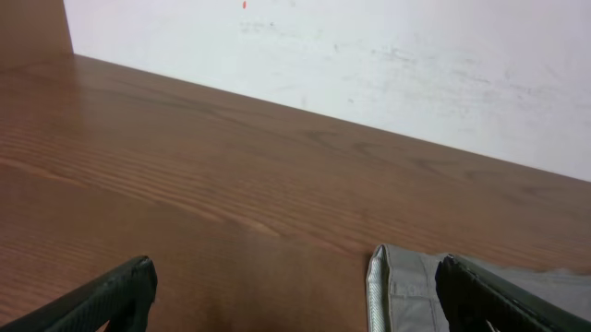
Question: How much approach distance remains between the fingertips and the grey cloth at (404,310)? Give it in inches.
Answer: About 4.4in along the axis.

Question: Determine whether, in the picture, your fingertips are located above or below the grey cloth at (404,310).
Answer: The fingertips appear above the grey cloth at (404,310) in the picture.

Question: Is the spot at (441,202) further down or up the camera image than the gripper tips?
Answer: In the camera image, the spot at (441,202) appears further up.

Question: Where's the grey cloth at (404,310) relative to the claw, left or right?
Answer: Right, that's it.

